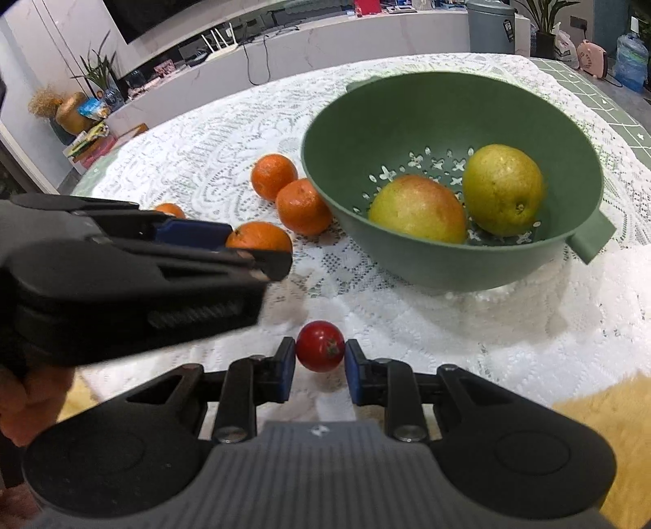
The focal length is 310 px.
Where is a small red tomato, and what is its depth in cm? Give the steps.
Location: (320, 344)
Opposite edges: (320, 321), (320, 372)
Apparent span = 372 - 321 = 51 px
True span ≈ 2.5 cm
Distance from the camera = focal length * true span / apparent span = 310 * 2.5 / 51 = 15.2 cm
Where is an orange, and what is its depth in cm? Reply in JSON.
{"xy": [304, 212], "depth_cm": 22.1}
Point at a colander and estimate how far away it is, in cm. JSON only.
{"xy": [410, 123], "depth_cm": 23.9}
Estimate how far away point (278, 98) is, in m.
0.434
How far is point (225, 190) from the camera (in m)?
0.320
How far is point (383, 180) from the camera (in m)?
0.256
